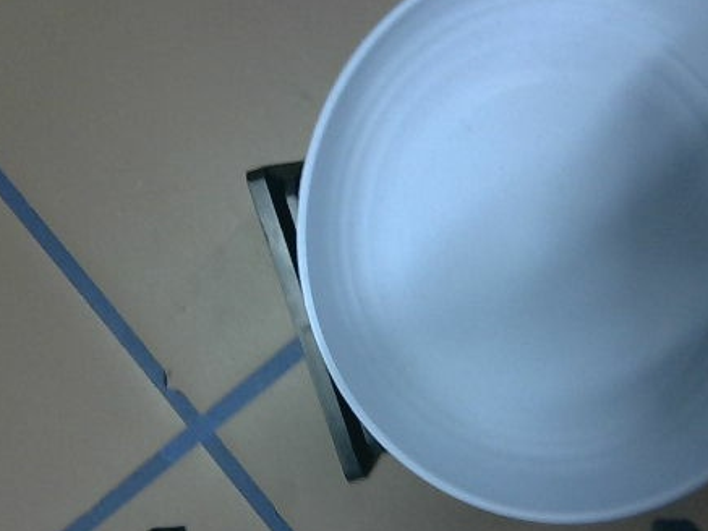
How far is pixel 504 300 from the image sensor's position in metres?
0.31

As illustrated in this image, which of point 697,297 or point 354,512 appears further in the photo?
point 354,512

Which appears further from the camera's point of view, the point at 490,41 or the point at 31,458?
the point at 31,458

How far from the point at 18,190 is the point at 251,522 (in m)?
0.20

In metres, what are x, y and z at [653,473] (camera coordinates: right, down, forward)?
(0.109, 0.076, 0.275)

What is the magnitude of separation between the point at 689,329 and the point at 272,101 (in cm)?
19.9

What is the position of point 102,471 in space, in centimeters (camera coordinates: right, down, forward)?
(-13.1, 10.8, 39.7)

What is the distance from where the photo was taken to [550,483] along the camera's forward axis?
0.935ft

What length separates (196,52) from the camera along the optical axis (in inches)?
13.53

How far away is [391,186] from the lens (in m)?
0.30

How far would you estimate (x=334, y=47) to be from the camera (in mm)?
330

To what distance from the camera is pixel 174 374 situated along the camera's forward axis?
37.8 cm

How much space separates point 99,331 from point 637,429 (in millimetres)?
255

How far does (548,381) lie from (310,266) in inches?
4.30

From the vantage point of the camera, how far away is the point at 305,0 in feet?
1.08

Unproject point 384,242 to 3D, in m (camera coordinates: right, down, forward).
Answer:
(0.013, -0.010, 0.308)

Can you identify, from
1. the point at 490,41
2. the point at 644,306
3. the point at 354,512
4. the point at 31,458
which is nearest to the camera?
the point at 490,41

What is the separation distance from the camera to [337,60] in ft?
1.08

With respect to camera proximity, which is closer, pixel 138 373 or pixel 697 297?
pixel 697 297

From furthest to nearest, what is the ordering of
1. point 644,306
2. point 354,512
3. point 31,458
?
point 31,458 → point 354,512 → point 644,306

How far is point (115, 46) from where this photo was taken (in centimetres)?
35.1

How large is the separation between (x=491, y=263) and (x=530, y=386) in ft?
0.17

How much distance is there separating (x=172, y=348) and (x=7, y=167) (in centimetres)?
12.1
